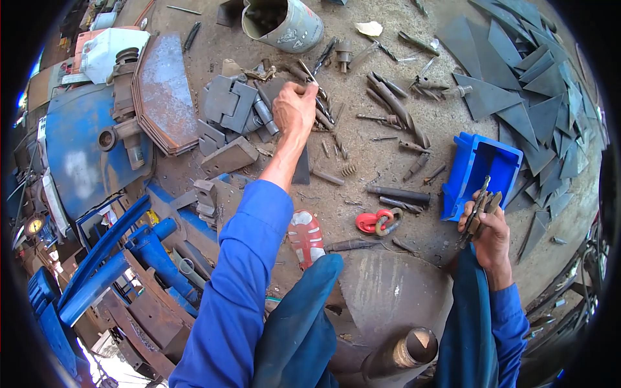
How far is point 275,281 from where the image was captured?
2.446 ft

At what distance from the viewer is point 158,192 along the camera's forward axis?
0.755m

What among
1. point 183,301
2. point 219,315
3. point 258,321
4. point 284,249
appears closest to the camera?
point 219,315

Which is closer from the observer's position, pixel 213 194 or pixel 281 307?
pixel 281 307

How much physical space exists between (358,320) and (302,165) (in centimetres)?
39.1

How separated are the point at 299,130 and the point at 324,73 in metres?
0.160

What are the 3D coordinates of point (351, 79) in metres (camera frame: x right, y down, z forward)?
(0.081, -0.239, 0.353)

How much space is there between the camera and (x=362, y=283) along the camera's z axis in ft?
1.418

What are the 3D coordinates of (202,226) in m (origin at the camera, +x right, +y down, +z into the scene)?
(-0.435, 0.123, 0.694)

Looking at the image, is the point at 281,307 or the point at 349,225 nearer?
the point at 281,307

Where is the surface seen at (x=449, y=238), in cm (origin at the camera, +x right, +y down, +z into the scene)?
(35.7, 11.1, 41.9)

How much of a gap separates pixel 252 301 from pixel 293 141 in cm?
25.5

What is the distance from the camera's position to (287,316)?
0.952ft

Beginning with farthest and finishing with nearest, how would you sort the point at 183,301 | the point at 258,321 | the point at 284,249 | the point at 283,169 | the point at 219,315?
1. the point at 284,249
2. the point at 183,301
3. the point at 283,169
4. the point at 258,321
5. the point at 219,315

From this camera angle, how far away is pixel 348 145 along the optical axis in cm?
41.9

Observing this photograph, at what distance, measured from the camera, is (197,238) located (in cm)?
71.0

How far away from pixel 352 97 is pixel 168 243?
132.7cm

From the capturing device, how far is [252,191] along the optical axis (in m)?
0.295

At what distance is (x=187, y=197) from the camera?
62.4 centimetres

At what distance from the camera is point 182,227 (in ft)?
2.322

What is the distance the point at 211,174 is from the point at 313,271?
1.357 ft

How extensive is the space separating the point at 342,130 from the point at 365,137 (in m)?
0.051

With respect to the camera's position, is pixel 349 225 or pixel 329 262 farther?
pixel 349 225
